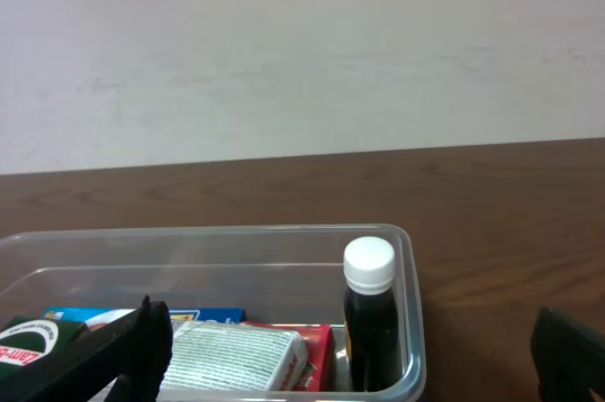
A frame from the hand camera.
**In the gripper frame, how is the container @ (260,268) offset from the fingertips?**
7.0 cm to the left / 9.2 cm down / 16.0 cm forward.

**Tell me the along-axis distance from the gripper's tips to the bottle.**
8.5 cm.

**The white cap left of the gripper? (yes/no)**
No.

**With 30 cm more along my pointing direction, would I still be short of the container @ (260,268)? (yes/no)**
No.

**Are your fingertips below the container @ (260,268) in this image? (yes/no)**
Yes.

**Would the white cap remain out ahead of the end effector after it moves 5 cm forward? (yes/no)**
Yes.

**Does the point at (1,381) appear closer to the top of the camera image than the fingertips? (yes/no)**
No.

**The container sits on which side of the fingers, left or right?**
Left.

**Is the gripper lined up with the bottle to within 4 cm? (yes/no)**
No.

